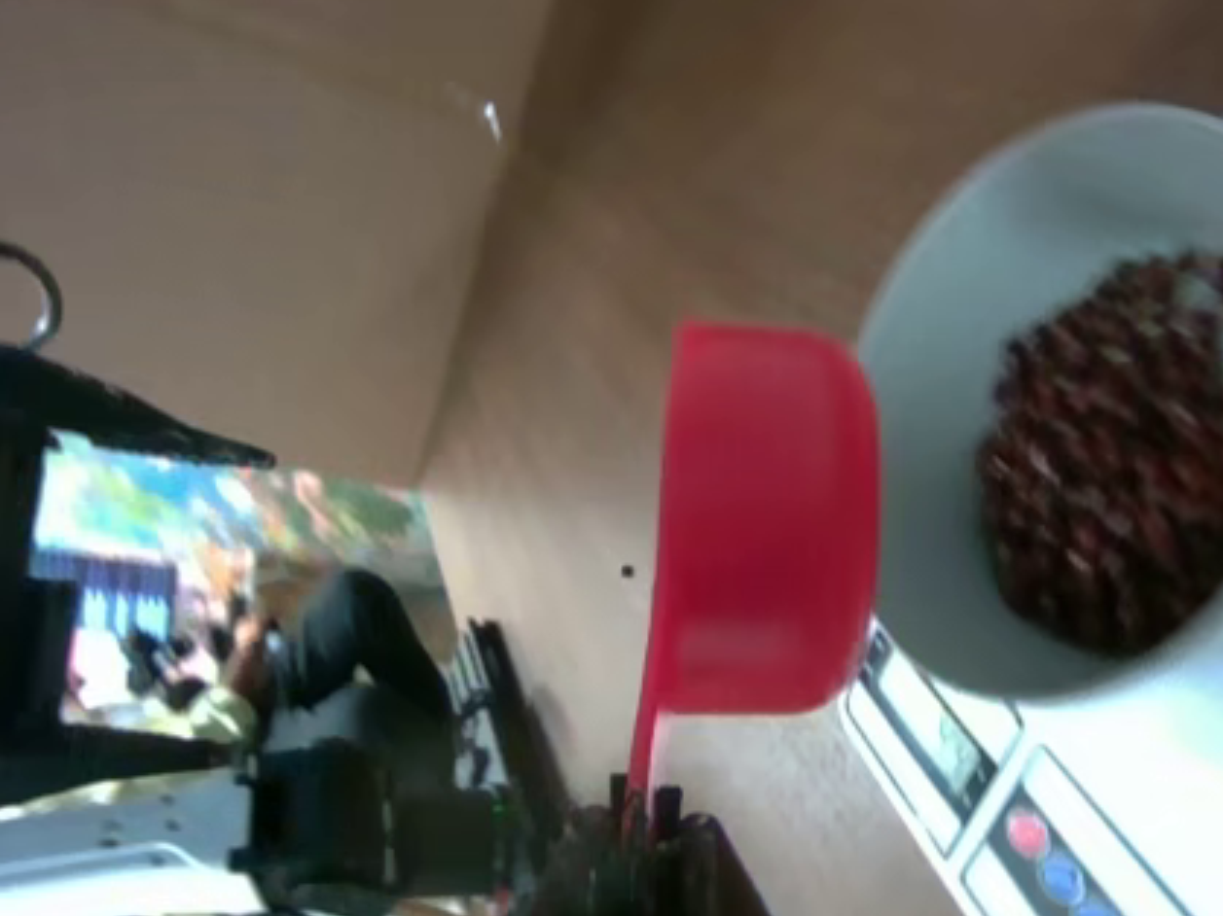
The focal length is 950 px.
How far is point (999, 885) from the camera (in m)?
0.264
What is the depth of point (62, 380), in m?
0.285
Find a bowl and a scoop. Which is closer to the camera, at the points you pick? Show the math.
Bowl: pixel (1133, 179), depth: about 20.1 cm
Scoop: pixel (751, 517), depth: about 10.3 cm
Depths: 10.3 < 20.1
Answer: scoop
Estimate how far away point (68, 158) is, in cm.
80.3
